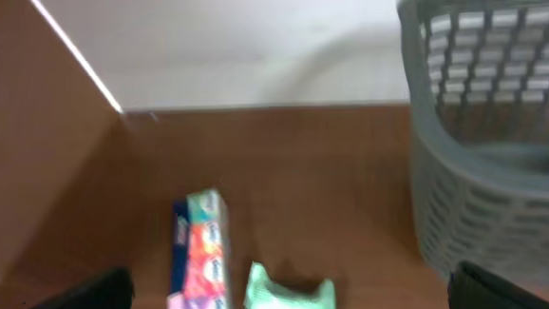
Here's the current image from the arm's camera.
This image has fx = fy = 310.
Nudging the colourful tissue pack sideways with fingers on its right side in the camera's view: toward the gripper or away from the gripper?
away from the gripper
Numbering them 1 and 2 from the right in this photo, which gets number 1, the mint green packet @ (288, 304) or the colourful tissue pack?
the mint green packet
